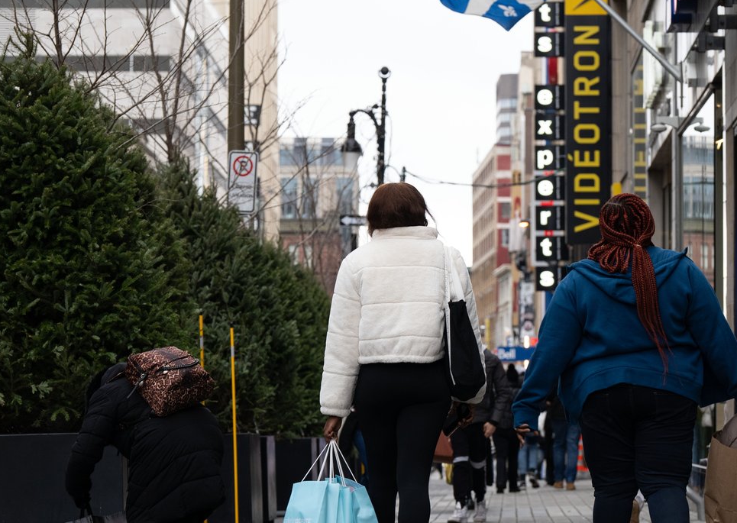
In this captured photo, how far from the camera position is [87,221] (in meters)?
10.5

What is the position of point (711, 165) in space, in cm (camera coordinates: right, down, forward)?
(360, -101, 1879)

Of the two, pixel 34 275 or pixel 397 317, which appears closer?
pixel 397 317

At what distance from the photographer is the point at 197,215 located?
662 inches

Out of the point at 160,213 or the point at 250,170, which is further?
the point at 250,170

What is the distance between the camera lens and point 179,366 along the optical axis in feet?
28.8

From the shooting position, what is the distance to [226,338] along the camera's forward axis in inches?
644

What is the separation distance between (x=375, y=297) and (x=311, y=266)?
1025 inches

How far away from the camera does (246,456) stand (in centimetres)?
1491

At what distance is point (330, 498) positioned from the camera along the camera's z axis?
7.97 meters

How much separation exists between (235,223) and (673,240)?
247 inches

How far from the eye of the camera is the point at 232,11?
1967 cm

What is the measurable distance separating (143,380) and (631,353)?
2.40 meters

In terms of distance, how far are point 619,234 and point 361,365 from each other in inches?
52.1

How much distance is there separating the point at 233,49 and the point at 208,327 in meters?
5.37

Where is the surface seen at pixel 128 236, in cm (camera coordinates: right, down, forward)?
(-144, -15, 1082)

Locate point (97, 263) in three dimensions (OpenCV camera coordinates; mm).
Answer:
(-1578, 13, 10491)

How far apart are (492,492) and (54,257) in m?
16.2

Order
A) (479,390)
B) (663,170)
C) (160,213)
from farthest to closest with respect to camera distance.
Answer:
(663,170)
(160,213)
(479,390)

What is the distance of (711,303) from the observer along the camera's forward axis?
8.01 metres

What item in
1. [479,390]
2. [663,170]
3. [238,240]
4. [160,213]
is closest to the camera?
[479,390]

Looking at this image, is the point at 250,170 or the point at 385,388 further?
the point at 250,170

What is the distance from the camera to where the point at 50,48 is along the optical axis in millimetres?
31299
